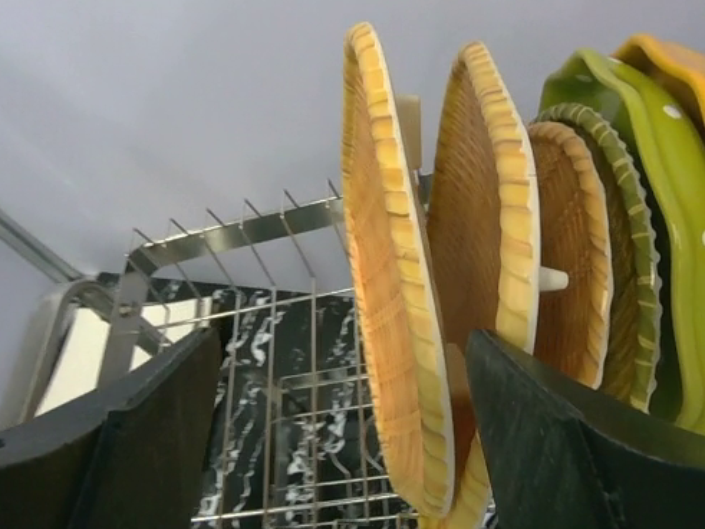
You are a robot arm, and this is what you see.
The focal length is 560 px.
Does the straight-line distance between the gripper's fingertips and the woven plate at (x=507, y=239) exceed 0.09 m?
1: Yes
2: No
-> 2: No
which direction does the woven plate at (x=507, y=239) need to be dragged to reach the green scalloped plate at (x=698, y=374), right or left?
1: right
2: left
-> 1: right
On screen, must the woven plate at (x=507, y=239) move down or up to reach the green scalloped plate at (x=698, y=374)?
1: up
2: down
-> 2: down
